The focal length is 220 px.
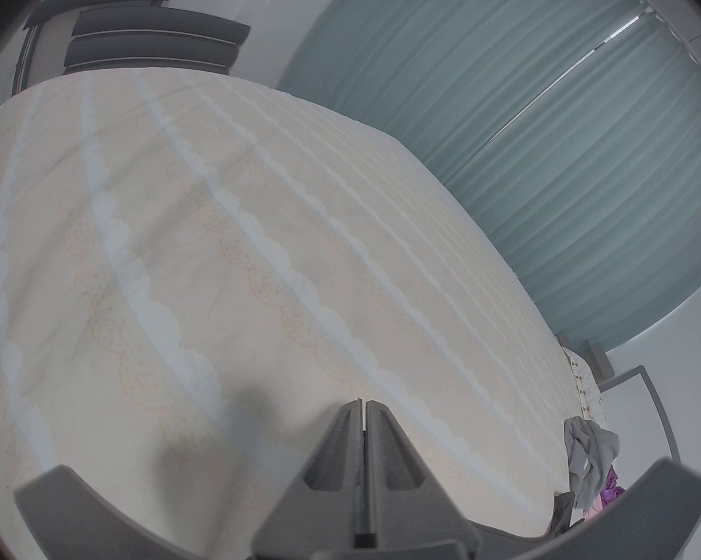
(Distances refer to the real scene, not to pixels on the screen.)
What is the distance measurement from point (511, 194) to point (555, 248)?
0.425 meters

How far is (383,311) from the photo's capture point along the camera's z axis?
167 millimetres

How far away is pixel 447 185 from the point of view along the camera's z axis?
1187mm

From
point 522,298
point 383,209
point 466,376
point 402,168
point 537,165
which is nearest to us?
point 466,376

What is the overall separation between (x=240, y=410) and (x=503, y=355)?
33.9 cm

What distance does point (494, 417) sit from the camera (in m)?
0.172

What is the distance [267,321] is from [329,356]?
0.040m

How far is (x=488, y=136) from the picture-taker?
962 millimetres

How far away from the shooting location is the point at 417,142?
1.174 m

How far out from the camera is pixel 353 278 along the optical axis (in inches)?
6.68

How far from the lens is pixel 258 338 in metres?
0.103

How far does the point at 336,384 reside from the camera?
11.2cm

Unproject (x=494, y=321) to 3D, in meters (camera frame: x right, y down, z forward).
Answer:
(0.237, 0.066, 0.311)

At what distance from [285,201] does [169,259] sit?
0.105m

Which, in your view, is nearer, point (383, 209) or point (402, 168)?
point (383, 209)

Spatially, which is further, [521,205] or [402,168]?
[521,205]

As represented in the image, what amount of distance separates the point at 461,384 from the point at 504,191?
4.319 feet

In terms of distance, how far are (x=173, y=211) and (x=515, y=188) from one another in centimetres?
145.2

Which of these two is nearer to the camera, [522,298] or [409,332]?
[409,332]

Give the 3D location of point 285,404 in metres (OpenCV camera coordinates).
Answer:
(-0.032, 0.059, 0.092)

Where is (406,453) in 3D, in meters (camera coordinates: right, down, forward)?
(0.017, 0.056, 0.055)

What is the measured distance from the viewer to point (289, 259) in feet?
0.473

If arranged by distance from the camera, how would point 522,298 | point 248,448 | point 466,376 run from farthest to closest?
point 522,298
point 466,376
point 248,448
